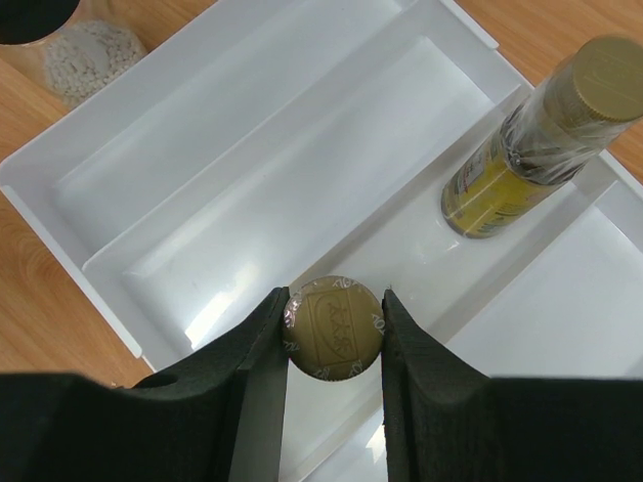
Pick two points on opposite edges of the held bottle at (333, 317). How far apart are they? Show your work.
Real size: about 2.8 cm
Edges: (333, 275), (333, 381)
Size in pixels = 381 - 275 = 106 px
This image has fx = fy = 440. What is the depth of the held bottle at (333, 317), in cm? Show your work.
Distance = focal length * real size / size in pixels = 440 * 2.8 / 106 = 11.6 cm
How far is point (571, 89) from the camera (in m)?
0.134
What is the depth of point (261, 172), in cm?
28.1
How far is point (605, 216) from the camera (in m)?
0.282
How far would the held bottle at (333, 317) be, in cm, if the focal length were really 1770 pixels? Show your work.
Distance = focal length * real size / size in pixels = 1770 * 2.8 / 106 = 46.8 cm
